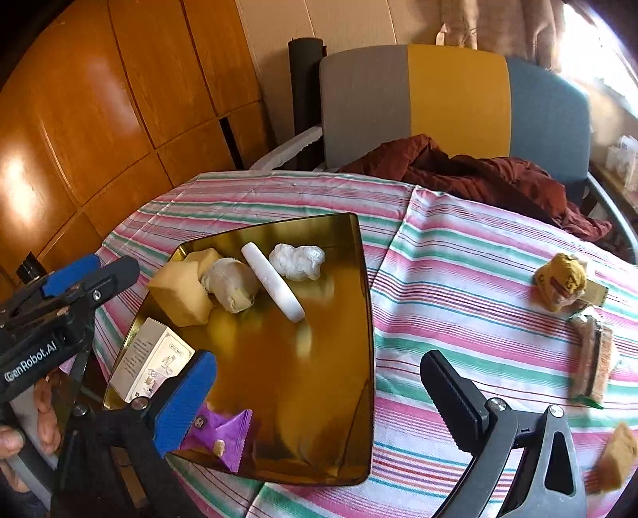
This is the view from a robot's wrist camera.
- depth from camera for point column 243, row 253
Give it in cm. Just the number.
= 27.3
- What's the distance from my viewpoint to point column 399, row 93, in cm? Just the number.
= 66.4
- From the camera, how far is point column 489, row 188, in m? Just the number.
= 0.392
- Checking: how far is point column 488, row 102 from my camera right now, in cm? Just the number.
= 51.1
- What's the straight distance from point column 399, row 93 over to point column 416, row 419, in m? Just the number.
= 0.956
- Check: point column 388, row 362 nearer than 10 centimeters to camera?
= no
